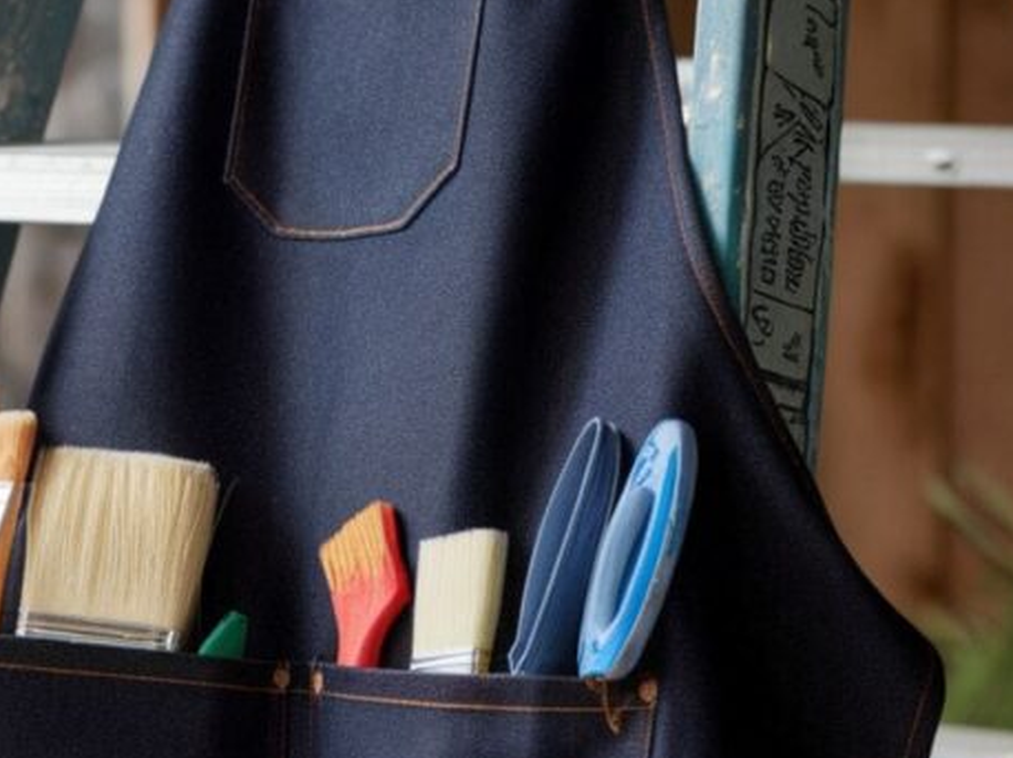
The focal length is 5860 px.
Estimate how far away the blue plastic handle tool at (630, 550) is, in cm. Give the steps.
Edge pixels: (677, 420), (600, 682)
Real size parallel to the image plane: about 13.2 cm
Size in the image = sqrt((677 - 600)^2 + (682 - 420)^2) = 273 px
Depth = focal length * real size / size in the image = 5860 * 13.2 / 273 = 283.3 cm
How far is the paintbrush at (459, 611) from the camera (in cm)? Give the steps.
Edge pixels: (464, 531), (451, 674)
Real size parallel to the image plane: about 7.2 cm
Size in the image = sqrt((464 - 451)^2 + (674 - 531)^2) = 144 px
Depth = focal length * real size / size in the image = 5860 * 7.2 / 144 = 293.0 cm
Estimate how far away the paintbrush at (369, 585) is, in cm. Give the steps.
Edge pixels: (355, 513), (380, 664)
Real size parallel to the image plane: about 7.7 cm
Size in the image = sqrt((380 - 355)^2 + (664 - 513)^2) = 153 px
Depth = focal length * real size / size in the image = 5860 * 7.7 / 153 = 294.9 cm
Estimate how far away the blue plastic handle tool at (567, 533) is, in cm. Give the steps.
Edge pixels: (601, 419), (532, 676)
Real size parallel to the image plane: about 13.1 cm
Size in the image = sqrt((601 - 532)^2 + (676 - 419)^2) = 266 px
Depth = focal length * real size / size in the image = 5860 * 13.1 / 266 = 288.6 cm
